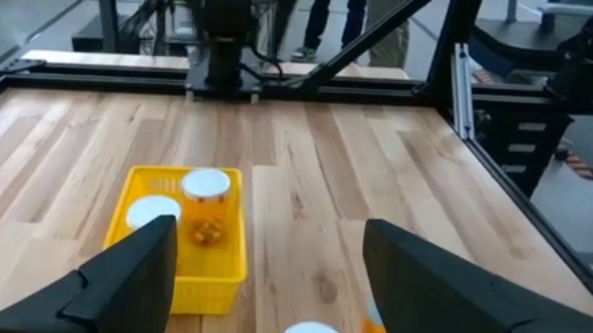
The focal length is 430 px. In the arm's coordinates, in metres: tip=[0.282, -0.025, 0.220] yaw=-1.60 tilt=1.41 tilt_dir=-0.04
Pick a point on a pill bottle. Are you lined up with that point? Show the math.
Pill bottle: at (205, 183)
Where the gripper would land if lowered straight down: below the picture
Offset right in the picture ~ -0.035 m
Offset up in the picture ~ 0.259 m
Picture right, in the arm's axes = (cos(yaw), sin(yaw)) = (cos(-1.60), sin(-1.60)) = (-0.029, -1.000)
Picture up, in the arm's axes = (-sin(yaw), cos(yaw)) = (1.000, -0.029)
Move = offset right * picture right + offset up * picture up = -0.035 * (-0.029, -1.000) + 0.259 * (1.000, -0.029) = (0.260, 0.027) m
New position = tip + move = (0.282, -0.025) + (0.260, 0.027) = (0.542, 0.002) m
Length of the move = sqrt(0.260**2 + 0.027**2) = 0.261 m
Lined up (within 0.02 m)? 0.261 >= 0.02, so no
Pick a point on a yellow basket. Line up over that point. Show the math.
Yellow basket: at (212, 267)
Where the gripper would land if lowered straight down: below the picture
Offset right in the picture ~ -0.025 m
Offset up in the picture ~ 0.221 m
Picture right, in the arm's axes = (cos(yaw), sin(yaw)) = (cos(-1.60), sin(-1.60)) = (-0.029, -1.000)
Picture up, in the arm's axes = (-sin(yaw), cos(yaw)) = (1.000, -0.029)
Move = offset right * picture right + offset up * picture up = -0.025 * (-0.029, -1.000) + 0.221 * (1.000, -0.029) = (0.222, 0.019) m
New position = tip + move = (0.282, -0.025) + (0.222, 0.019) = (0.504, -0.006) m
Length of the move = sqrt(0.222**2 + 0.019**2) = 0.223 m
Lined up already (within 0.02 m)? 0.223 >= 0.02, so no
